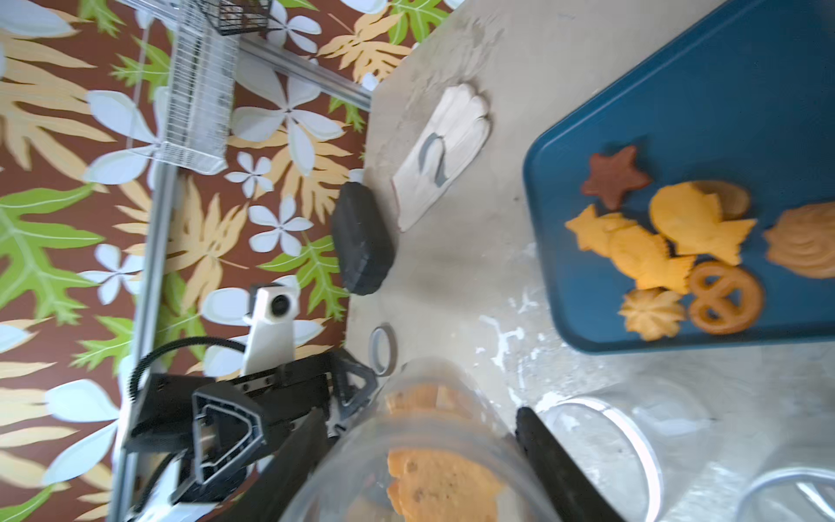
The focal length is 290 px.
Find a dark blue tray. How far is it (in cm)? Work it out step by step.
Pixel: (723, 109)
Endpoints: (679, 36), (679, 348)
Apparent size = 348 - 36 = 312 px
True size: about 22.9 cm
Depth = focal length * true size / apparent size = 290 * 22.9 / 312 = 21.3 cm
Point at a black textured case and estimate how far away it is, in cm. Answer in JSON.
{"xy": [363, 245], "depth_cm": 57.0}
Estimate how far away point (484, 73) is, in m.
0.432
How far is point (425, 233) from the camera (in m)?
0.514
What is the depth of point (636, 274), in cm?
22.9
